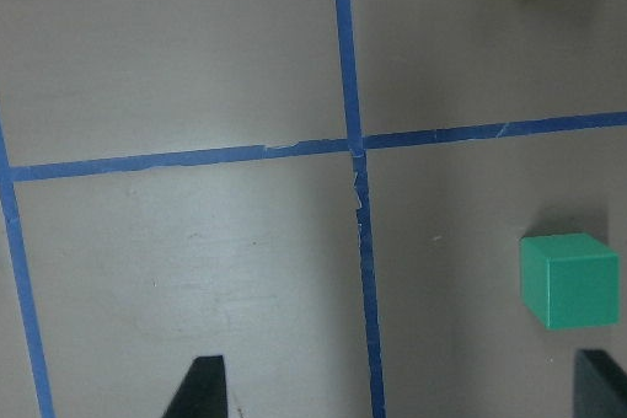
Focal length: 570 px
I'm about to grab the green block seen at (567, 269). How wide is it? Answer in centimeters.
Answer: 6.5 centimeters
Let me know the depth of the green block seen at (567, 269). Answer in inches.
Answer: 14.4 inches
